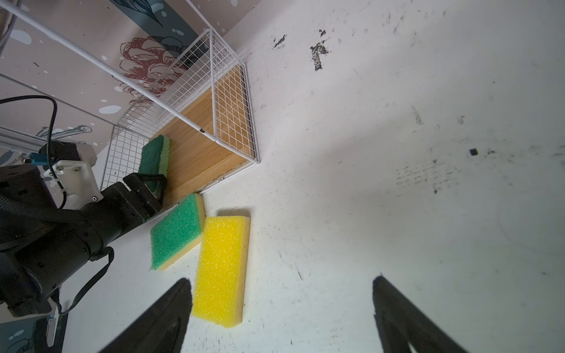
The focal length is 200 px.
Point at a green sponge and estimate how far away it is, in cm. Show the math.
Pixel: (177, 232)
Endpoints: (151, 257), (204, 209)
Size in the image = √((204 - 151)² + (257 - 209)²) = 72 px
Real size ≈ 12.0 cm
Distance from the camera = focal length · real size / size in the image = 200 · 12.0 / 72 = 33.3 cm
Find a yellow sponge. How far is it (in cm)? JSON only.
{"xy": [222, 262], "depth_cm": 24.7}
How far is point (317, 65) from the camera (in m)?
0.28
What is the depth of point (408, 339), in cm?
6.9
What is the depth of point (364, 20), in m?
0.26
